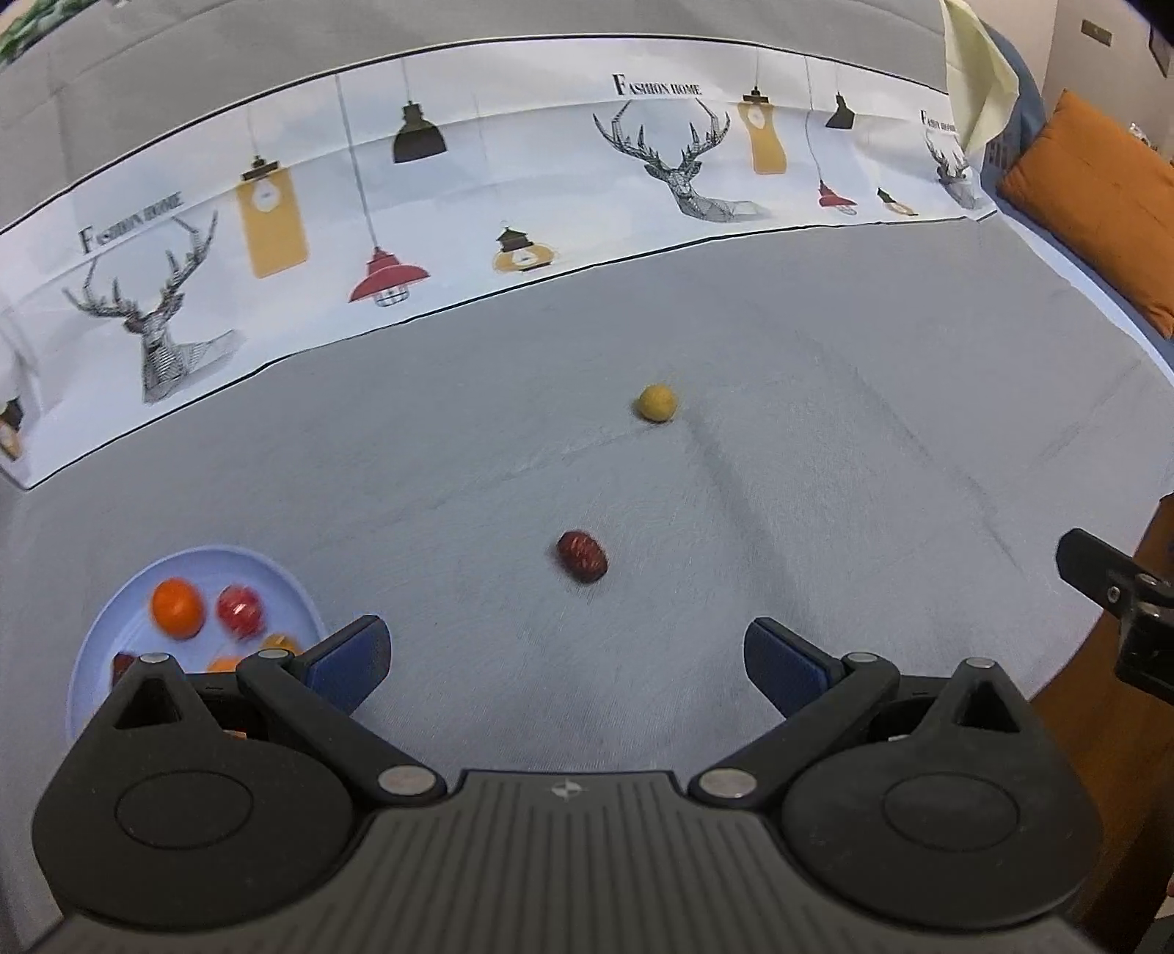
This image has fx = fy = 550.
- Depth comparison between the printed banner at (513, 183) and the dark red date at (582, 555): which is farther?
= printed banner
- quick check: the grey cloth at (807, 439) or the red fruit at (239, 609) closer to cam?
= red fruit
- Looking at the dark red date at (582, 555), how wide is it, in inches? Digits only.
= 1.3
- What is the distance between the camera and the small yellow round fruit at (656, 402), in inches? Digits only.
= 14.7
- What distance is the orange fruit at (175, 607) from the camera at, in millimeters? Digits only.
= 257
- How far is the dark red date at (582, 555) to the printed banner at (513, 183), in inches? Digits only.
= 17.1
